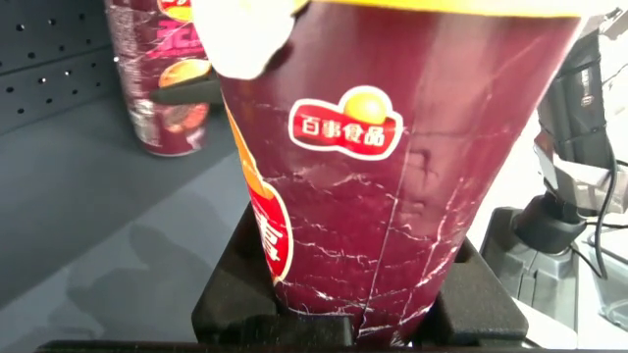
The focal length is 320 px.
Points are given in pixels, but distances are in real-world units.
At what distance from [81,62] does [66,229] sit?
17.1 cm

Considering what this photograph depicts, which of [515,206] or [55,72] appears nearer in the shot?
[55,72]

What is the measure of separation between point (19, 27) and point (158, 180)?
0.539 ft

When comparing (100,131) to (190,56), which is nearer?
(190,56)

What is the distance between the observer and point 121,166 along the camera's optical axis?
0.313 meters

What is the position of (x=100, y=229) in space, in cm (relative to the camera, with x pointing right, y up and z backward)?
(-18.1, -4.3, -27.0)

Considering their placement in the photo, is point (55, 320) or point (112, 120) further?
point (112, 120)

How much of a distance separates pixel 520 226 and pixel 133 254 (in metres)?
0.532

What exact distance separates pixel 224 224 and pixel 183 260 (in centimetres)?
5.1

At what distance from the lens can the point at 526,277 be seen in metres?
0.458

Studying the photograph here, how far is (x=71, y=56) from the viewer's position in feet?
1.013

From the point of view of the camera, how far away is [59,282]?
0.235m

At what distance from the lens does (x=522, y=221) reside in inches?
19.83

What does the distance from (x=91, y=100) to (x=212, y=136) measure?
13.4 cm

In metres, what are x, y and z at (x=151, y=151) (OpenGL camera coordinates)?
(-0.162, 0.028, -0.319)

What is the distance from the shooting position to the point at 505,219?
1.735ft

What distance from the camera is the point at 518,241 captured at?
501 millimetres

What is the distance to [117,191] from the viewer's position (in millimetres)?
296

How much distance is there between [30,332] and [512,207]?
2.098ft

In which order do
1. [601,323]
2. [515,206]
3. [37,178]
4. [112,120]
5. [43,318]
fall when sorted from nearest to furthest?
[43,318] < [37,178] < [112,120] < [601,323] < [515,206]

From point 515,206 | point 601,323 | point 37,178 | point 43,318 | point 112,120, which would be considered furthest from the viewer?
point 515,206

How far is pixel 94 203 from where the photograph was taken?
282mm

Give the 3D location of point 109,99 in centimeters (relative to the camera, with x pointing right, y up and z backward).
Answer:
(-23.2, 9.0, -36.1)
